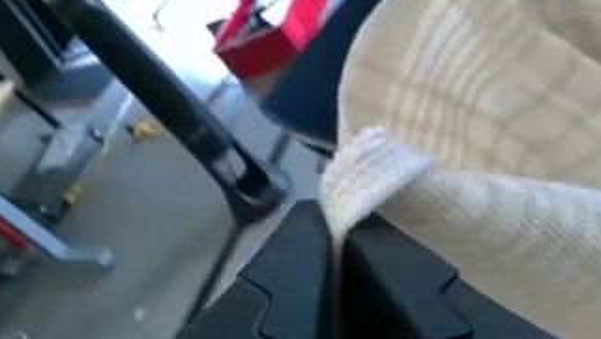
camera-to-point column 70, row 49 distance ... 4.94 meters
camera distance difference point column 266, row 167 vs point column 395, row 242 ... 2.18 meters
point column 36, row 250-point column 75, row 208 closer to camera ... Point column 36, row 250
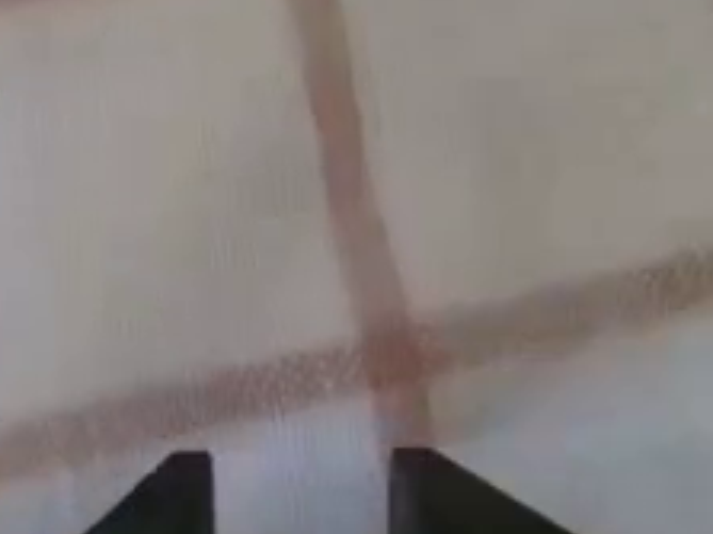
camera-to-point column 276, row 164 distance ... 0.14 meters
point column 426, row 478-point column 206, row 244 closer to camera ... Point column 426, row 478
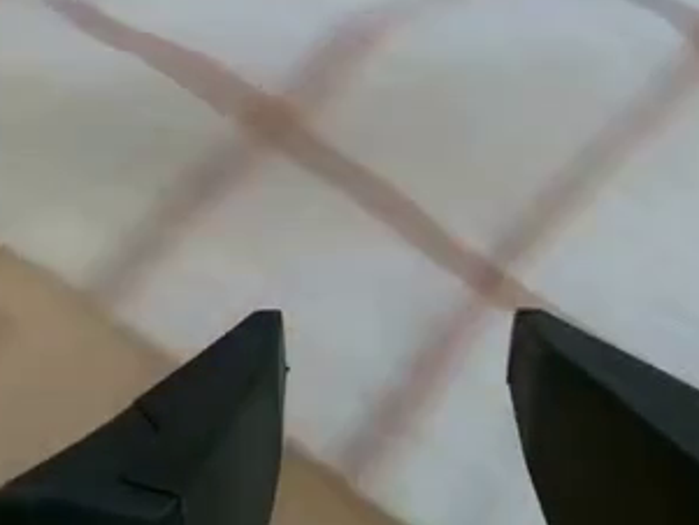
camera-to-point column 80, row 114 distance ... 0.15 meters
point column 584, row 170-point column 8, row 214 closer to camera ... Point column 8, row 214
